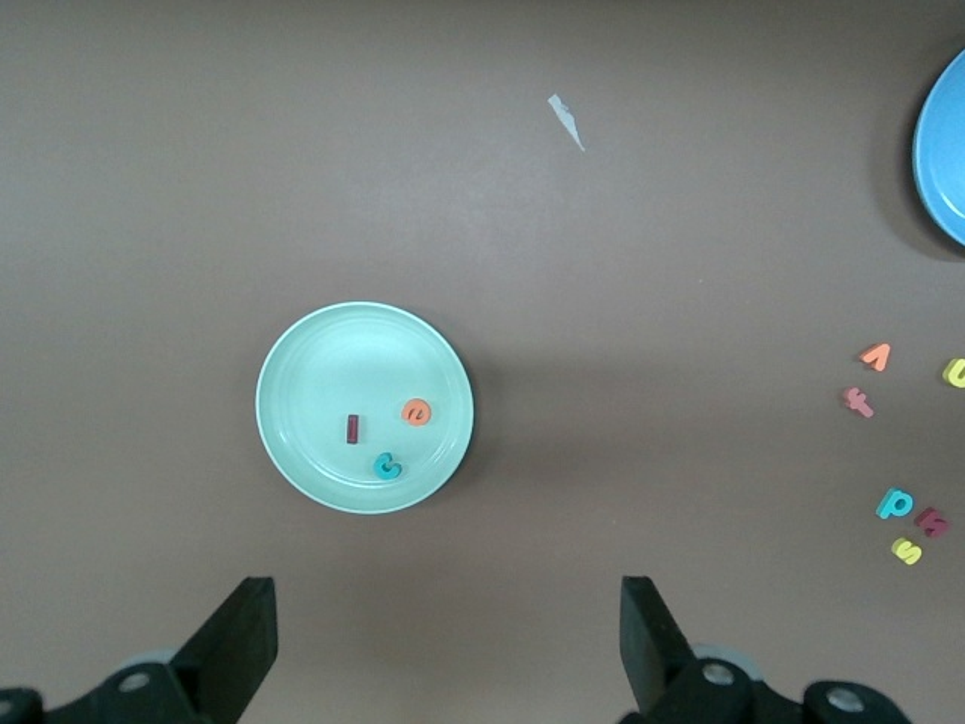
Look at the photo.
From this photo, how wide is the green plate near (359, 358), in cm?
It's about 19.7 cm across.
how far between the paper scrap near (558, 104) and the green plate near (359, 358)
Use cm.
About 28.7 cm, straight-line.
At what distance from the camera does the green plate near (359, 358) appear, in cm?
The camera is 54.2 cm from the green plate near (359, 358).
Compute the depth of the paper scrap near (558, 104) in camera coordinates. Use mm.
Close to 509 mm.
